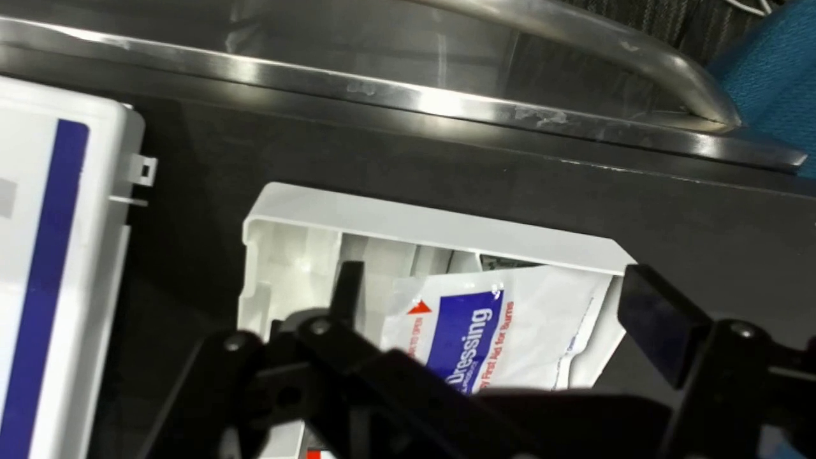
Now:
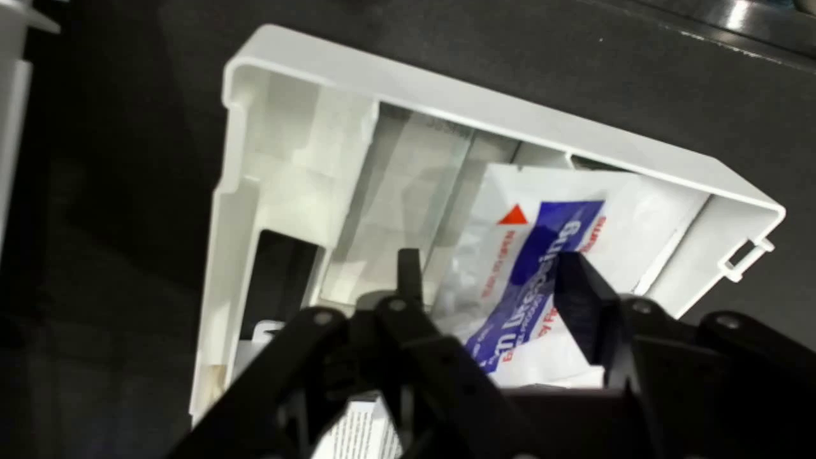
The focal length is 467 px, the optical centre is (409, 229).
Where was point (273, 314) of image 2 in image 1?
hidden
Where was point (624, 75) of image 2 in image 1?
[528, 190]
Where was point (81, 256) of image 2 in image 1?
[146, 345]
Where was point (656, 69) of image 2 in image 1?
[550, 184]
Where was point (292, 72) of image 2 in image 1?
[287, 220]
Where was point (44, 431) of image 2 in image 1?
out of view
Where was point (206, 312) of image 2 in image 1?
hidden
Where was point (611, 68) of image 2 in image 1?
[517, 187]
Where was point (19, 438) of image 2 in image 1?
out of view
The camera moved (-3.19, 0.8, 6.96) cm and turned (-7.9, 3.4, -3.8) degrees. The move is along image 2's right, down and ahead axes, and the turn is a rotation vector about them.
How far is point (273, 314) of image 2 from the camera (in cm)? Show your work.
Match in image 1: hidden, so can't triangulate
Depth by eye ≈ 24.6 cm
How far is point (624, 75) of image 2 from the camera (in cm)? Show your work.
Match in image 1: (528, 190)
Lens distortion: small
Corrected for the turn = (528, 190) rotated by (7.9, -3.4, 3.8) degrees = (505, 132)
Disparity in x = 505 - 624 = -119 px
Pixels from centre = 505 - 409 = 96 px
Depth = (focal length * move right - pixels from centre * move ahead) / disparity = (467 * (-3.19) - 96 * 6.96) / (-119) = (-1489.73 - 668.16) / (-119) = -2157.89 / (-119) = 18.1 cm
